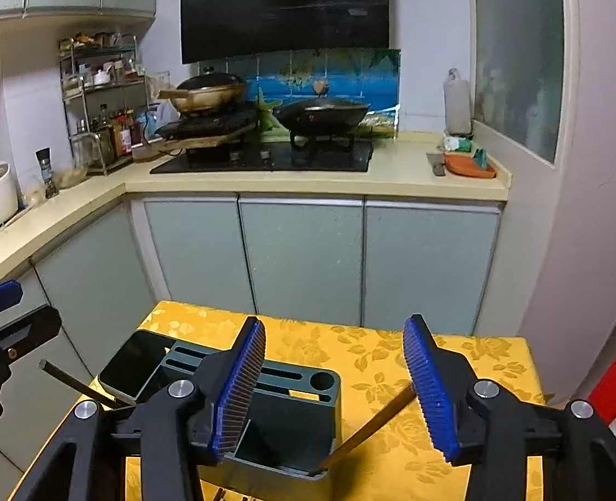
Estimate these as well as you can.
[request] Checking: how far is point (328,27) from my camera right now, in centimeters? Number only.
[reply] 103.6
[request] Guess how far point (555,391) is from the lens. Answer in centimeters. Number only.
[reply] 73.8
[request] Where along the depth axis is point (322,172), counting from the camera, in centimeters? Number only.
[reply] 93.8
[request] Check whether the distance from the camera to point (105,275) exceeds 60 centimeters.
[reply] yes
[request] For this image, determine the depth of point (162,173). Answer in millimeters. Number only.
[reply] 1060
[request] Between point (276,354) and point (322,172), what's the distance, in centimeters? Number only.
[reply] 59.0
